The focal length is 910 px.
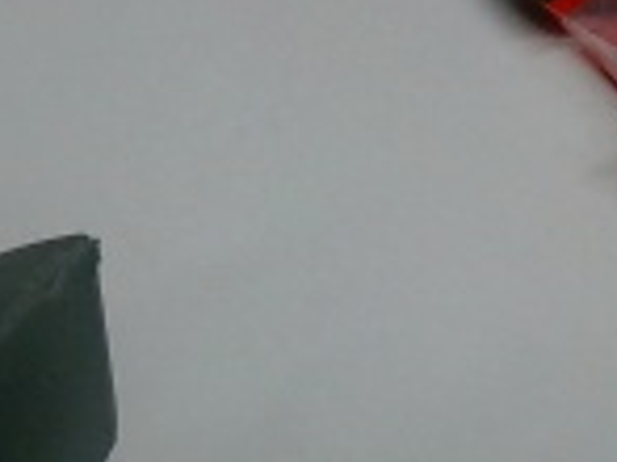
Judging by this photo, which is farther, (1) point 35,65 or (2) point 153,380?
(1) point 35,65

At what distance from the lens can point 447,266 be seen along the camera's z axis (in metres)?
0.243

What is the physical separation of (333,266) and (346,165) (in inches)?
1.66

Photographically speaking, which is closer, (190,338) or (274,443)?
(274,443)

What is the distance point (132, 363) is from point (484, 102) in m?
0.148

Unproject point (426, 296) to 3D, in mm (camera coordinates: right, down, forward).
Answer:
(31, 17, 235)

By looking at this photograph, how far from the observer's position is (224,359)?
21.8cm

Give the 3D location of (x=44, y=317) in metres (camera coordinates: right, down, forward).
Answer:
(-0.023, 0.008, 0.084)

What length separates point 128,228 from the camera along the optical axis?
0.824 feet

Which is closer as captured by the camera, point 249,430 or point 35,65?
point 249,430

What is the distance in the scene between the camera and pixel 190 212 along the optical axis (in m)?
0.257

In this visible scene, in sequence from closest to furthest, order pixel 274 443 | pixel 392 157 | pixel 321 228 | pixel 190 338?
1. pixel 274 443
2. pixel 190 338
3. pixel 321 228
4. pixel 392 157

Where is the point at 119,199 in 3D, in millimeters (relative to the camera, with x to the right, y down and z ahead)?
(-51, -8, 260)

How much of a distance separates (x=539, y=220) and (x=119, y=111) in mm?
131

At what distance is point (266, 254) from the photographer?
0.804ft

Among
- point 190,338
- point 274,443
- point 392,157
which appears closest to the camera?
point 274,443

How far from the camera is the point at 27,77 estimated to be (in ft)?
0.986

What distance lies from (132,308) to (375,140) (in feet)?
0.311

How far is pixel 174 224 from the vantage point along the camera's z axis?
0.253 meters

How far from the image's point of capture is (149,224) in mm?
252

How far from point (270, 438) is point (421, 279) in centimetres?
6.3

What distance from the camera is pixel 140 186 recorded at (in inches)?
10.39

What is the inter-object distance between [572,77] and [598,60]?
11 mm
